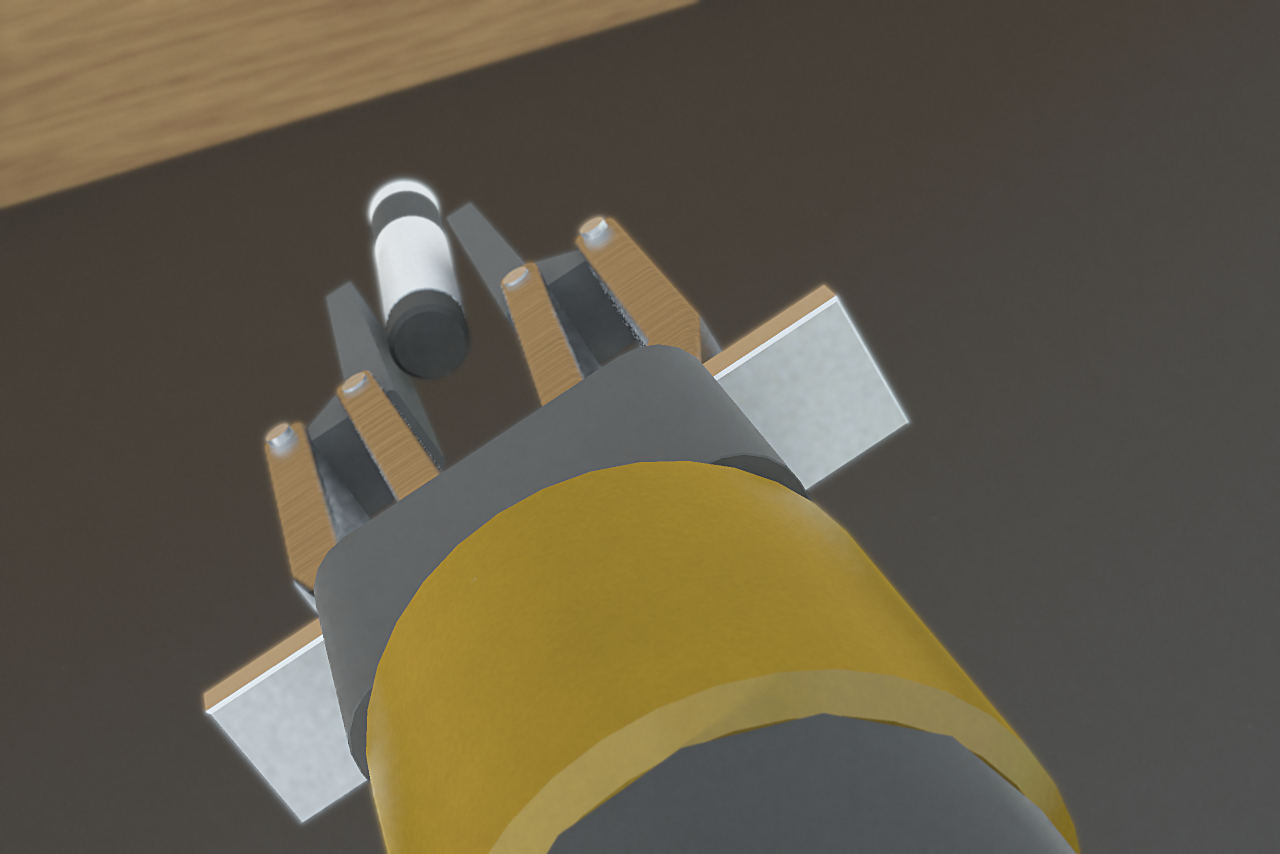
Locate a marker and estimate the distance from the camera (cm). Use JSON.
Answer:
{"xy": [418, 283], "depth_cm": 36.5}

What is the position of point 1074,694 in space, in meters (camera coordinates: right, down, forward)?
(0.362, 0.223, 1.673)

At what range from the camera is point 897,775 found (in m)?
0.17

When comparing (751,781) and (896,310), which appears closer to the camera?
(751,781)

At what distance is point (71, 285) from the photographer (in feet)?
7.32

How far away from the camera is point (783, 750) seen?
0.17m

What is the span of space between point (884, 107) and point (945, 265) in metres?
0.37

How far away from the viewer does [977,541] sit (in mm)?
1833

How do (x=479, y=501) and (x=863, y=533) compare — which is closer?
(x=479, y=501)

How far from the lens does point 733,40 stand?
2.66 metres

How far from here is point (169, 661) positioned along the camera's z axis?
1741 millimetres

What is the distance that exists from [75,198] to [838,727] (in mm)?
2333

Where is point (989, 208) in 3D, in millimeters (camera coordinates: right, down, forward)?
(400, -250, 2297)

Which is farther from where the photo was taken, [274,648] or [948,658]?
[274,648]

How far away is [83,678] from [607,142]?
1.01 metres

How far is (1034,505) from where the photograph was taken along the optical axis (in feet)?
6.14

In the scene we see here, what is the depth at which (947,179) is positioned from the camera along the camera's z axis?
7.716 feet

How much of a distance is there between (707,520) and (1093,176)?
7.293 feet
